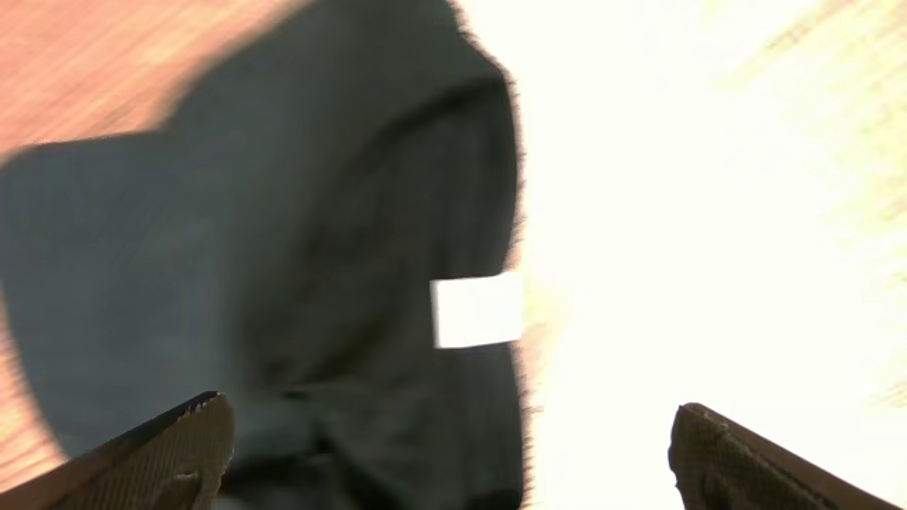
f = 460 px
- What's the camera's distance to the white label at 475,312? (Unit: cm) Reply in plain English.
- The white label at 475,312 is at a depth of 20.8 centimetres.
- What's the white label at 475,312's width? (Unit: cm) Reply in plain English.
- The width of the white label at 475,312 is 4.0 centimetres.
